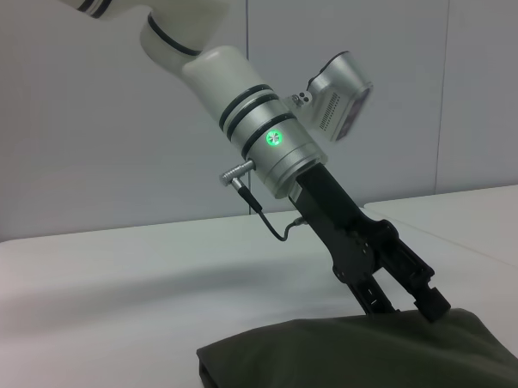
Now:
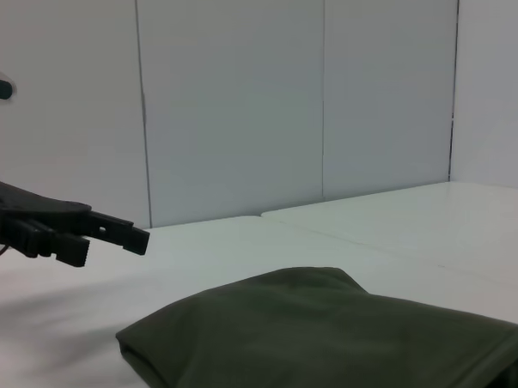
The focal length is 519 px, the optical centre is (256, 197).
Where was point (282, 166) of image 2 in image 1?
[391, 154]
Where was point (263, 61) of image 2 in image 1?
[377, 42]
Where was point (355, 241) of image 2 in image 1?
[466, 246]
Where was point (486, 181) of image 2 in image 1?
out of view
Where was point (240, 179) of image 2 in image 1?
[345, 168]
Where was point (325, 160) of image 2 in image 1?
[440, 149]
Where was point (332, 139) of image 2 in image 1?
[450, 126]
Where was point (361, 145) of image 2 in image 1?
[484, 133]
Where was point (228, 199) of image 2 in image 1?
hidden
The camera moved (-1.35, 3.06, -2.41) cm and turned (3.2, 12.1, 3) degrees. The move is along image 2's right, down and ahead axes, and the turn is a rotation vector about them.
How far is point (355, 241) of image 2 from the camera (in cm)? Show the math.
Same point in image 1: (466, 246)
Lens distortion: small
With the camera's turn undone = (466, 246) rotated by (-3.2, -12.1, -3) degrees = (351, 264)
Disparity in y = 264 − 241 = 23 px
Pixels from centre = 264 − 197 = 67 px
Depth = (focal length × move down − pixels from centre × move ahead) ÷ disparity = (519 × 3.06 − 67 × (-2.41)) ÷ 23 = (1588.14 − (-161.47)) ÷ 23 = 1749.61 ÷ 23 = 76.1 cm
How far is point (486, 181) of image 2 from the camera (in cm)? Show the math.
Same point in image 1: out of view, so can't triangulate
Depth by eye ≈ 124.0 cm
